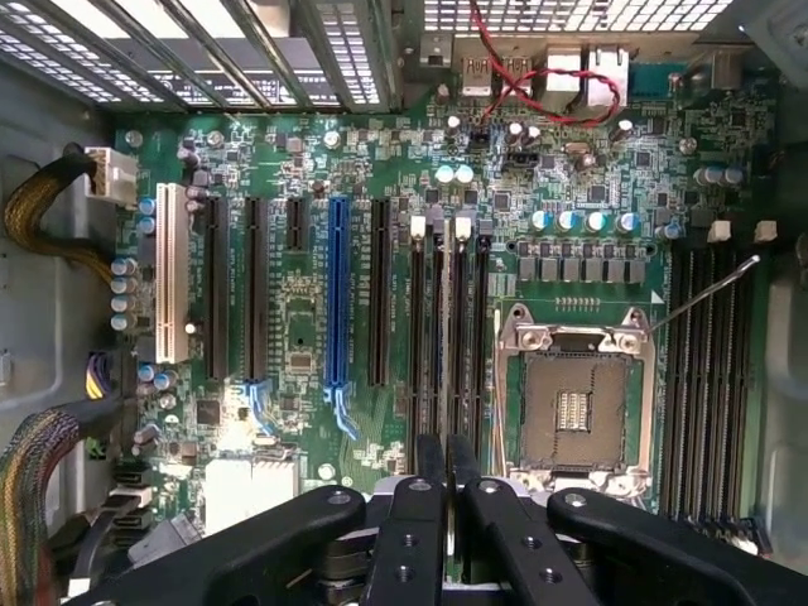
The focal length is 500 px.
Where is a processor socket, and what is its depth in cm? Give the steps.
Position in the image: (576, 404)
Edge pixels: (570, 470), (577, 354)
Size in pixels = √((577 − 570)² + (470 − 354)²) = 116 px
Real size ≈ 5.7 cm
Distance from the camera = focal length × real size / size in pixels = 500 × 5.7 / 116 = 24.6 cm
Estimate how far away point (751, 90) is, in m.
0.232
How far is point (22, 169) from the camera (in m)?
0.200
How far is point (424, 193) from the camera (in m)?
0.240
